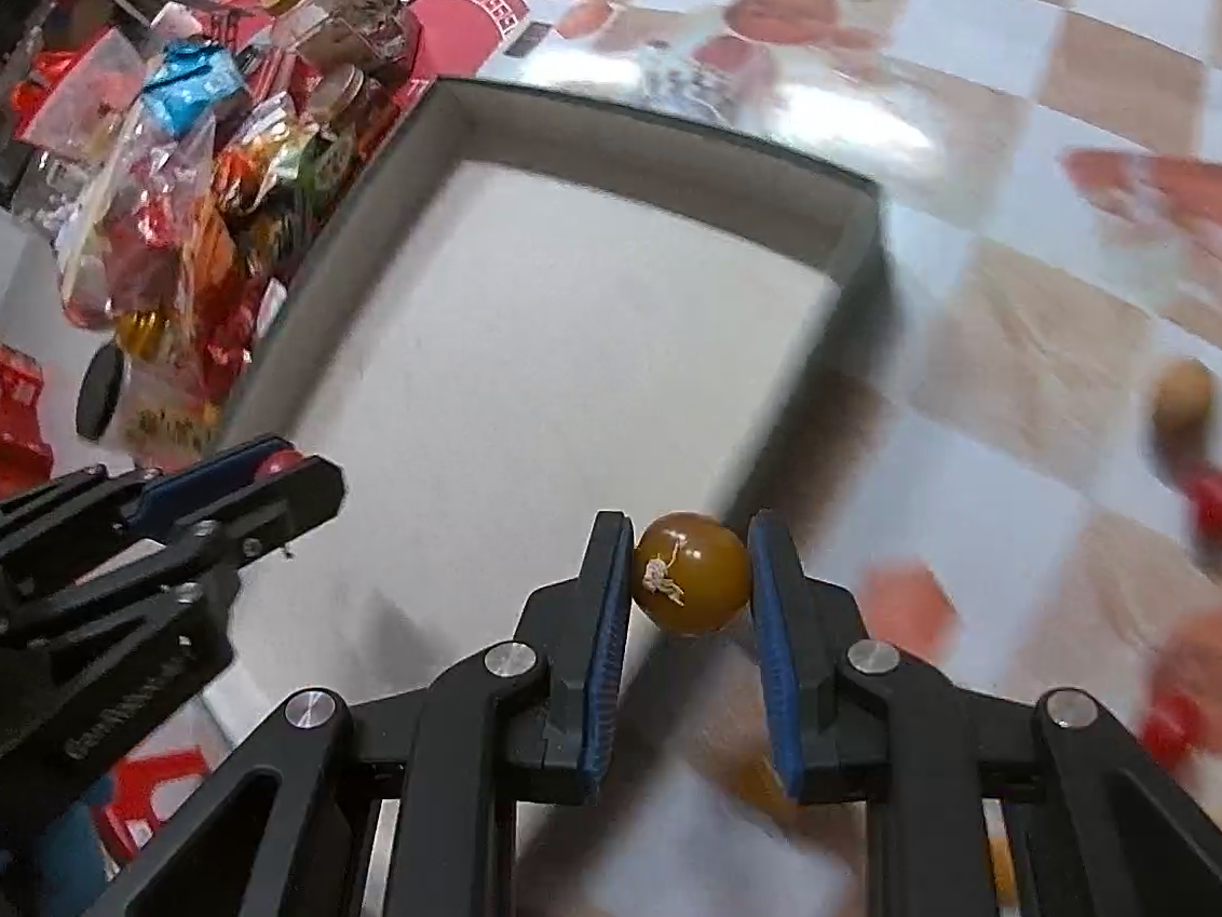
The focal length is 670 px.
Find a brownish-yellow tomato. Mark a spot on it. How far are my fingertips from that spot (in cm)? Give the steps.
Where the fingertips would meet: pixel (693, 549), depth ≈ 12.9 cm
Brownish-yellow tomato: pixel (693, 571), depth ≈ 10.9 cm
Forward = object depth - fingertip depth = 10.9 - 12.9 = -2.0 cm
Right of the fingertips ≈ 0.0 cm
Down from the fingertips ≈ -0.2 cm
Straight-line distance = √(forward² + right² + down²) = √((-2.0)² + 0.0² + (-0.2)²) = 2.0 cm
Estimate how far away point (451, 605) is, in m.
0.21
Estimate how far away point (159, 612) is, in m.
0.09
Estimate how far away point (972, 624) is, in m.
0.16
